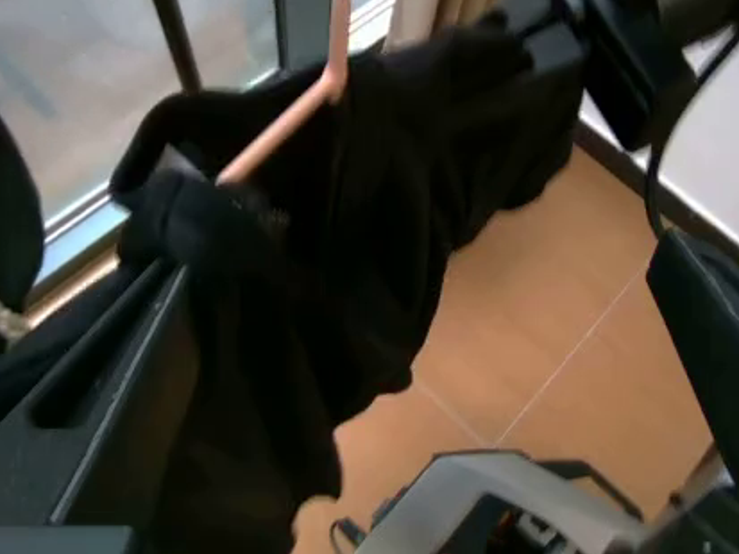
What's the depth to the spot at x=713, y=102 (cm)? 122.0
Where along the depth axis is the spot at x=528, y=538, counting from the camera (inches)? 41.1
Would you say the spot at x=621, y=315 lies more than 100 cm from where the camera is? yes
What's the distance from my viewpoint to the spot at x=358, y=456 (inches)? 50.2
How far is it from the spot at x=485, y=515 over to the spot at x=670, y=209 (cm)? 97.4
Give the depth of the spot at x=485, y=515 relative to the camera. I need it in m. 0.996
